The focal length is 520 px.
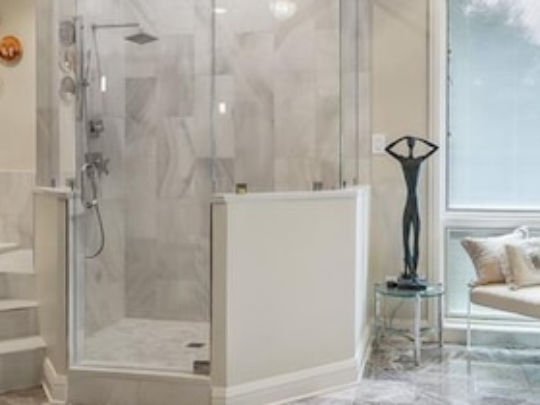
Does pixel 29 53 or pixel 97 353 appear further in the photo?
pixel 29 53

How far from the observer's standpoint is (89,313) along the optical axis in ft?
9.79

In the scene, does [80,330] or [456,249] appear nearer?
[80,330]

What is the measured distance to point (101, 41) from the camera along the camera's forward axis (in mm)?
3174

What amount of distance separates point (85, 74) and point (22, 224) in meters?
1.51

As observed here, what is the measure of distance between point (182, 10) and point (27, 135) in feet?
5.60

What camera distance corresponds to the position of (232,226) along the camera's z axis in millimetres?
2497

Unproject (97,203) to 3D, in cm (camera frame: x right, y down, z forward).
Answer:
(-95, -1, 309)

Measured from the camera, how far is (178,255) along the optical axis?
3318mm

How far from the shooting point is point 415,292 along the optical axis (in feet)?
9.82

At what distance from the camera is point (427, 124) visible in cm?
324

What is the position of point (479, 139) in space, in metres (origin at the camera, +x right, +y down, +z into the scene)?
(1.40, -0.42, 3.29)

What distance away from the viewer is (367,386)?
9.07ft

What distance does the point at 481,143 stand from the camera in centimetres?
329

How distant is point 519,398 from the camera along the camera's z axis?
254 centimetres

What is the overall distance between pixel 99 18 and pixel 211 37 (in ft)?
2.38

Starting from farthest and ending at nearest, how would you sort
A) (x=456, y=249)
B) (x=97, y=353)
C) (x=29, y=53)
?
(x=29, y=53) → (x=456, y=249) → (x=97, y=353)

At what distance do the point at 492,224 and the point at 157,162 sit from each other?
216 cm

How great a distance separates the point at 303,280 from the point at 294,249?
6.7 inches

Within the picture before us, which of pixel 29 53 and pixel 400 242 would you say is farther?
pixel 29 53

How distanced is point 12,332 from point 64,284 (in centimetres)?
52

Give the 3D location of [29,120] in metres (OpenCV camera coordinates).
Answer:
(-1.73, -0.62, 4.04)

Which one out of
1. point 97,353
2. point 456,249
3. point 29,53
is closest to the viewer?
point 97,353
